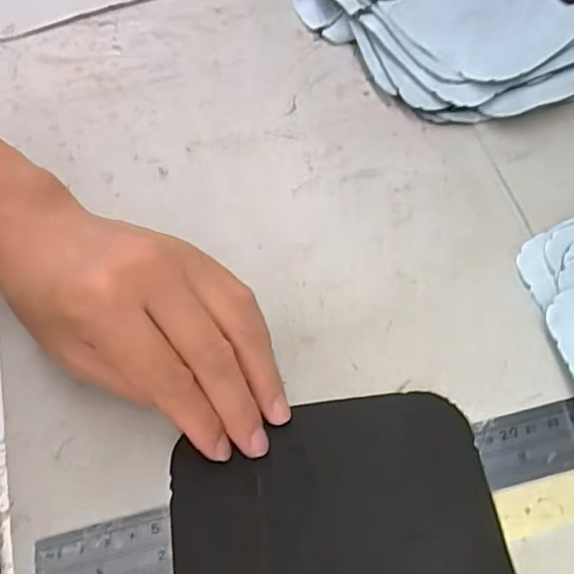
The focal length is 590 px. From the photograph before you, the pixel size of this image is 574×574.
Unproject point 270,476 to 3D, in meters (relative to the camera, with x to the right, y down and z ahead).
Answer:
(-0.007, 0.080, 0.247)

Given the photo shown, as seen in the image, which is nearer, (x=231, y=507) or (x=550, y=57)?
(x=231, y=507)

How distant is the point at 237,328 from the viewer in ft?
0.785

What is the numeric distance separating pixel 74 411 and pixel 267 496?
9.6cm

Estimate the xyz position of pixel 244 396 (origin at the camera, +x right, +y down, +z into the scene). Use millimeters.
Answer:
(-17, 45, 242)

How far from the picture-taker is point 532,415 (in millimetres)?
254

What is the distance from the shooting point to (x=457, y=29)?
346 millimetres

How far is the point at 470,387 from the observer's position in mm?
263

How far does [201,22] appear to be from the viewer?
405 mm

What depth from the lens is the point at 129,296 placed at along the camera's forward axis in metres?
0.225

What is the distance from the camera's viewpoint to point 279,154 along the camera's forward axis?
1.122 ft

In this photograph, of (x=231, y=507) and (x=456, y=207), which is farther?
(x=456, y=207)

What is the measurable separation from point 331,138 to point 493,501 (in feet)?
0.688

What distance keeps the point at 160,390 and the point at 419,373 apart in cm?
11.6

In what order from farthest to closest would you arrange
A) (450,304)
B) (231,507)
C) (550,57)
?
(550,57) > (450,304) > (231,507)

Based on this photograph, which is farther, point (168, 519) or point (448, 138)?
point (448, 138)

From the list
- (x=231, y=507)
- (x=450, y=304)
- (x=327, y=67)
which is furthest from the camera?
(x=327, y=67)

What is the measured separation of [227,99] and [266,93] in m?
0.024

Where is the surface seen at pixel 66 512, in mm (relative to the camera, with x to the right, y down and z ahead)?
(-92, 94, 245)

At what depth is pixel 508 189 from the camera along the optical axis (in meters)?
0.319

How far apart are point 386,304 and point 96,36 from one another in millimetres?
273

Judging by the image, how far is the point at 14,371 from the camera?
279 millimetres

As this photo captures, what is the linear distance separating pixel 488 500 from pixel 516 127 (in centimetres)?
20.6
